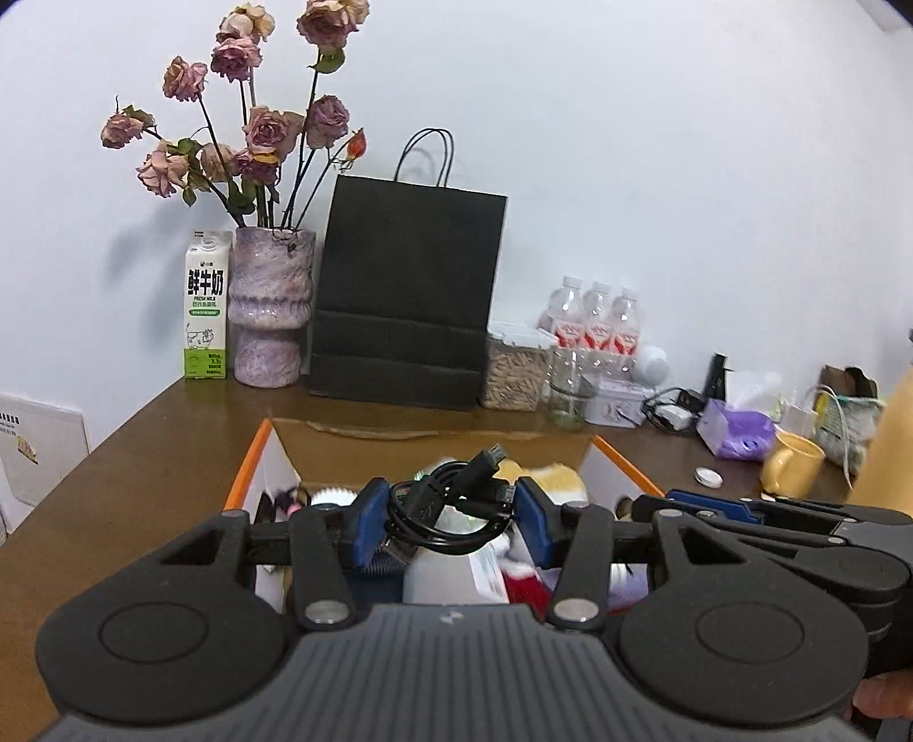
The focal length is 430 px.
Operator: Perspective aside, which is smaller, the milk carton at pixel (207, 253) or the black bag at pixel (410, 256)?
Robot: milk carton
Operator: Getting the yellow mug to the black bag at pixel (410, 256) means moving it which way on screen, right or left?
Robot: left
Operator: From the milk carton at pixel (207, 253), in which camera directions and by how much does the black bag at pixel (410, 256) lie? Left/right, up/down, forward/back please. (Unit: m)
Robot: right: 0.32, down: 0.02, forward: 0.04
